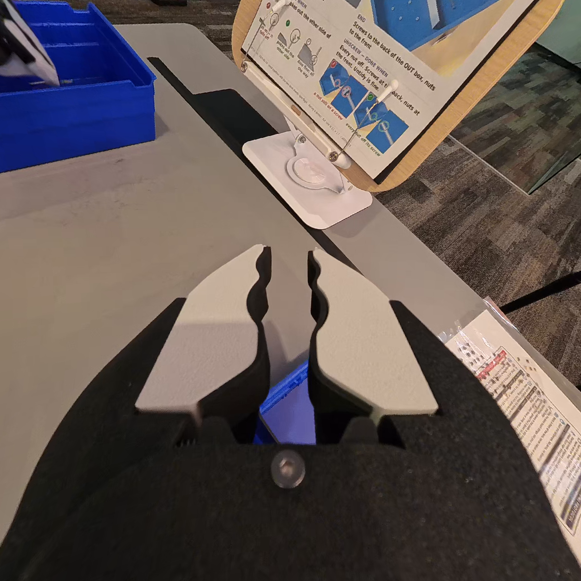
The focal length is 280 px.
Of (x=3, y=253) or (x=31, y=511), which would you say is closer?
(x=31, y=511)

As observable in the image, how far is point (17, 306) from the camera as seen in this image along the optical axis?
0.298 m

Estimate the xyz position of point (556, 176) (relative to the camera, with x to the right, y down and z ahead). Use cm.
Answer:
(236.2, -102.6, 242.5)

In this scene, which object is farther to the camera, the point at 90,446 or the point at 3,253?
the point at 3,253

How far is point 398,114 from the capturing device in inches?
11.21

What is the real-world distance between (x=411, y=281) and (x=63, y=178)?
0.533 meters

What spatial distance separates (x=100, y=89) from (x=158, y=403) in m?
0.442

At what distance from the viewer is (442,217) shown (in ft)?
5.665

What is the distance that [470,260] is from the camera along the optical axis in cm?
159.9

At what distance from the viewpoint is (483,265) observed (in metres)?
1.608

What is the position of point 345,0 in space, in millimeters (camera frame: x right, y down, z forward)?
(60, -314, 283)

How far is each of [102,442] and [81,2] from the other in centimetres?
311.7

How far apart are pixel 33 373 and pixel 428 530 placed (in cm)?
35.8

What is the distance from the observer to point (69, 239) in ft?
1.125

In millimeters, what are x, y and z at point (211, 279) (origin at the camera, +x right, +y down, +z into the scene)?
(-29, -5, 102)

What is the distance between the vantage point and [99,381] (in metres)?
0.068

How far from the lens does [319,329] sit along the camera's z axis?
0.277 feet

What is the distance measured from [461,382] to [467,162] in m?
2.683

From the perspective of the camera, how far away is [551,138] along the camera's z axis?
284.2 centimetres

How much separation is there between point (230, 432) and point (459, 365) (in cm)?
5.8
